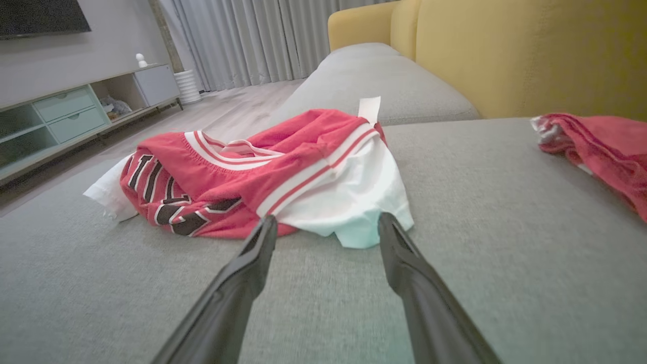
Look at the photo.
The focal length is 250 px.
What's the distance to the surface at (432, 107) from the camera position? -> Along the camera's viewing axis, the surface at (432, 107) is 579 millimetres out.
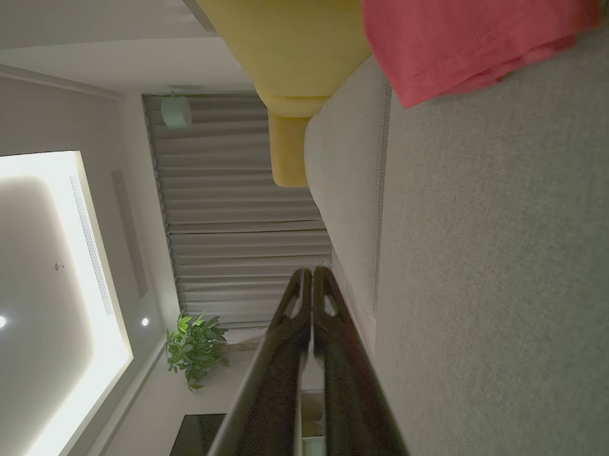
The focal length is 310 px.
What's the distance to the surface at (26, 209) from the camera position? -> Along the camera's viewing axis, the surface at (26, 209) is 2387 millimetres out.
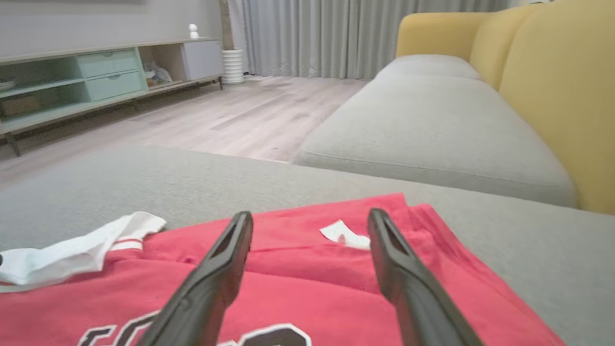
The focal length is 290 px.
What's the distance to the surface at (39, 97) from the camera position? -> Along the camera's viewing axis, the surface at (39, 97) is 1769 millimetres out.
